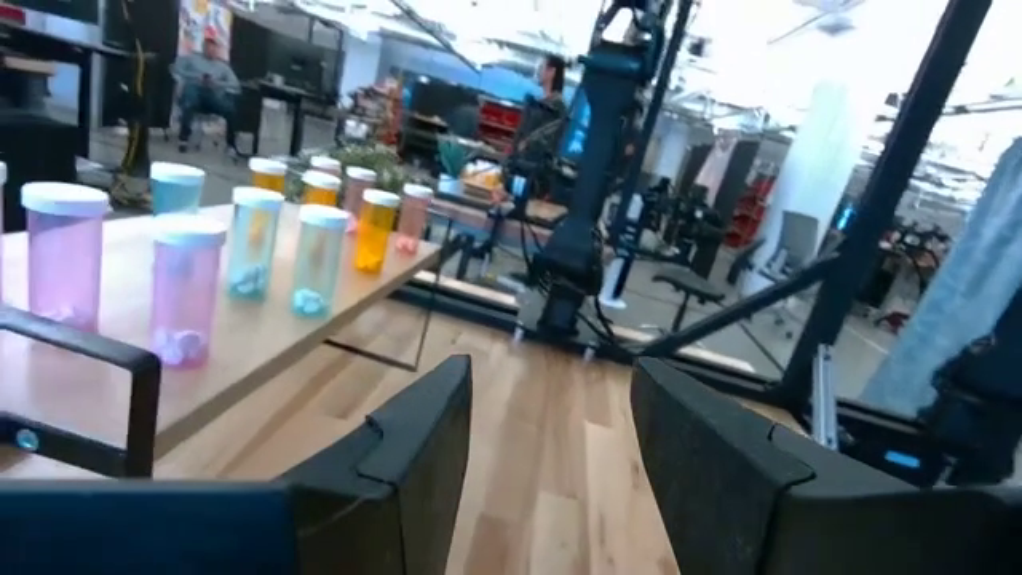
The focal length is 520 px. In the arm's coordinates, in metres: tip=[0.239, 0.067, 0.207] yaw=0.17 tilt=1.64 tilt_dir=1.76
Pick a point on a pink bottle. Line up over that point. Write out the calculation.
Pink bottle: pixel (189, 238)
Where the gripper would land: below the image
Error right in the image ≈ -0.135 m
Error up in the image ≈ 0.097 m
Image right, in the arm's axes = (cos(yaw), sin(yaw)) = (cos(0.17), sin(0.17)) = (0.986, 0.169)
Image up, in the arm's axes = (-sin(yaw), cos(yaw)) = (-0.169, 0.986)
Move = error right · image right + error up · image up = -0.135 · (0.986, 0.169) + 0.097 · (-0.169, 0.986) = (-0.150, 0.073) m
Target = tip + move = (0.239, 0.067) + (-0.150, 0.073) = (0.089, 0.140) m
Length of the move = √((-0.150)² + 0.073²) = 0.167 m
Lined up before moving (within 0.02 m)? 0.167 ≥ 0.02, so no
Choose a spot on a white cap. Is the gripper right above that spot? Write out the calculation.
White cap: pixel (321, 216)
Where the gripper would land: below the image
Error right in the image ≈ -0.116 m
Error up in the image ≈ 0.183 m
Image right, in the arm's axes = (cos(yaw), sin(yaw)) = (cos(0.17), sin(0.17)) = (0.986, 0.169)
Image up, in the arm's axes = (-sin(yaw), cos(yaw)) = (-0.169, 0.986)
Move = error right · image right + error up · image up = -0.116 · (0.986, 0.169) + 0.183 · (-0.169, 0.986) = (-0.145, 0.161) m
Target = tip + move = (0.239, 0.067) + (-0.145, 0.161) = (0.094, 0.228) m
Length of the move = √((-0.145)² + 0.161²) = 0.217 m
Lined up (within 0.02 m)? 0.217 ≥ 0.02, so no
